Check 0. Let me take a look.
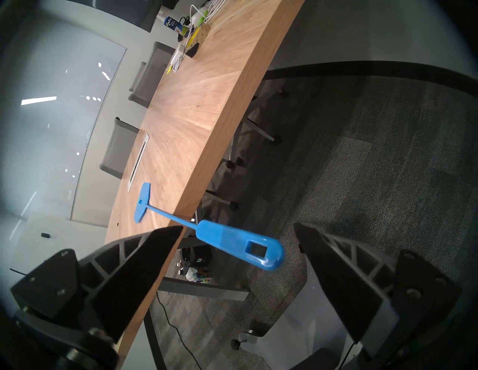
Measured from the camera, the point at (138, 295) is 73 mm away.
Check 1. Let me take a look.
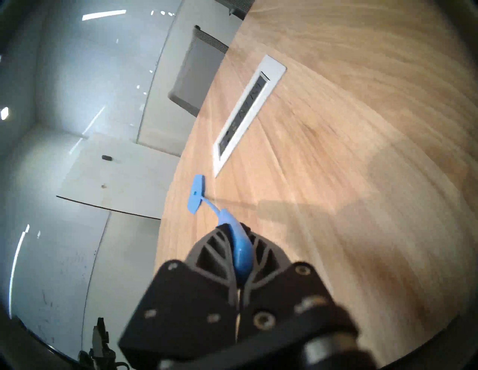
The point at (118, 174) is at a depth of 2258 mm.
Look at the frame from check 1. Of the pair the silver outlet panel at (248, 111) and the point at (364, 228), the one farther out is the silver outlet panel at (248, 111).
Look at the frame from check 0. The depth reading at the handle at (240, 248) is 140 mm.
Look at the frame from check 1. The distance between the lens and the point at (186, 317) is 52 mm.
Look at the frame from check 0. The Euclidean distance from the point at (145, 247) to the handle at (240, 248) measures 78 mm.
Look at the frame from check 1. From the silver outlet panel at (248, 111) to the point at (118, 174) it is 2485 mm.
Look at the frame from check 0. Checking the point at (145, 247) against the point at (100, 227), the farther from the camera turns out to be the point at (100, 227).
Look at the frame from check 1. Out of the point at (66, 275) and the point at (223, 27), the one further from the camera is the point at (223, 27).
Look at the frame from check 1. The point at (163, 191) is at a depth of 2466 mm.
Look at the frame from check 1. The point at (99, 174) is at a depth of 2105 mm.
